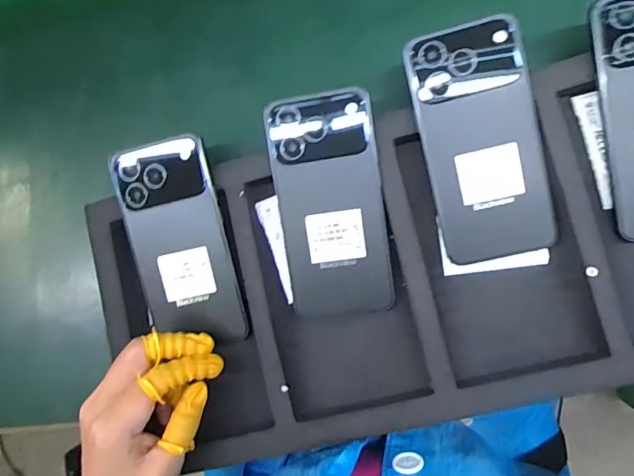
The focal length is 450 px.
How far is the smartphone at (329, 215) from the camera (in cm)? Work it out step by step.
Opposite edges: (314, 94), (345, 314)
Actual size across the line of sight ≈ 16.2 cm
Size in the image = √((345 - 314)² + (314 - 94)²) = 222 px
Depth = focal length × actual size / size in the image = 450 × 16.2 / 222 = 32.8 cm
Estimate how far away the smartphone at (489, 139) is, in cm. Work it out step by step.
Opposite edges: (456, 26), (504, 257)
Actual size across the line of sight ≈ 16.4 cm
Size in the image = √((504 - 456)² + (257 - 26)²) = 236 px
Depth = focal length × actual size / size in the image = 450 × 16.4 / 236 = 31.3 cm
